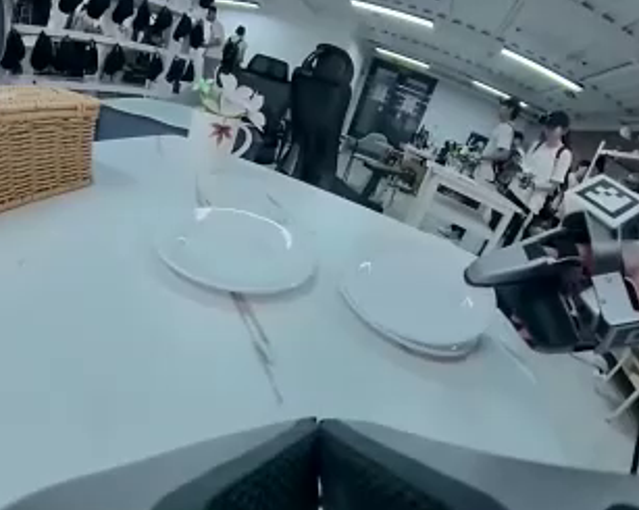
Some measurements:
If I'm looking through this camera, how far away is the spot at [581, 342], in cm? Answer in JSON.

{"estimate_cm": 24.0}

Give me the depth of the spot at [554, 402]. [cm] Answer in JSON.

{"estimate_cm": 23.9}

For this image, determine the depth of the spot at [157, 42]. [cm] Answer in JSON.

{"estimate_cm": 249.0}

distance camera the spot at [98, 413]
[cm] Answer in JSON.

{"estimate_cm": 12.5}

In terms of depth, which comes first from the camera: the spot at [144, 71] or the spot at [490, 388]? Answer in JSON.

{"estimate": "spot at [490, 388]"}

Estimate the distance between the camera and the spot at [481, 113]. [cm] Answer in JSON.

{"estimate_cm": 445.5}

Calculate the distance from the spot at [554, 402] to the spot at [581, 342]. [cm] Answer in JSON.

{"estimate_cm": 6.2}

